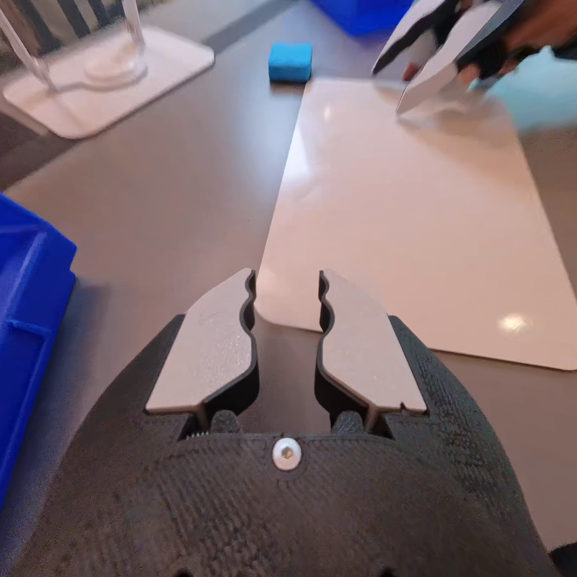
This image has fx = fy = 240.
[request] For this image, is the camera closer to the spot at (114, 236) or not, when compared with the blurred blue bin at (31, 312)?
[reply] no
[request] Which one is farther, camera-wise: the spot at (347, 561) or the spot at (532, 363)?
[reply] the spot at (532, 363)
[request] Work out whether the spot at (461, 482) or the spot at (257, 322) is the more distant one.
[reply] the spot at (257, 322)
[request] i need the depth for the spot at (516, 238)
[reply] 201 millimetres
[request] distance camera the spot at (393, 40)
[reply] 262 millimetres
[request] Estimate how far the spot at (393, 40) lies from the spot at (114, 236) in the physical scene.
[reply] 349 millimetres
